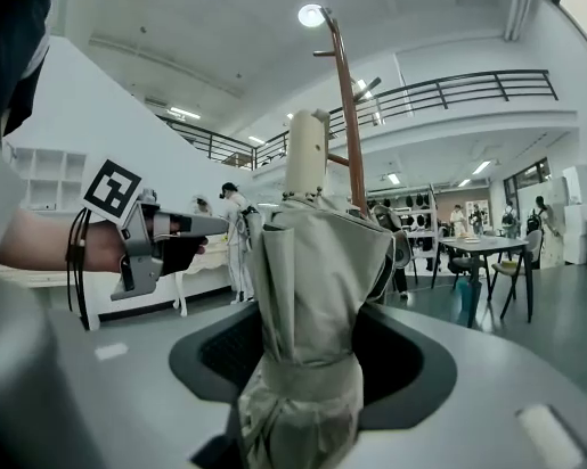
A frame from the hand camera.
Q1. Depth estimate for the surface at (164, 223), please. (in centimetres)
A1. roughly 18.8 cm

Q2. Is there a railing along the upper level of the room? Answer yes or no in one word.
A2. Yes

Q3. Quick one: depth of the surface at (390, 186) (centimetres)?
A3. roughly 423.6 cm

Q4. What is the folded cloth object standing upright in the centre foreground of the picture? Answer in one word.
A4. Umbrella

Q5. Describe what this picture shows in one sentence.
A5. A wide-angle view of a bright indoor space with a folded greyish-beige umbrella upright in the centre foreground, a hand with a gripper device bearing a black-and-white square marker on the left, and people, tables and an upper level with a dark railing in the background.

Q6. What's the depth to the folded grey cloth umbrella located at (314, 243) (centimetres)?
A6. roughly 7.9 cm

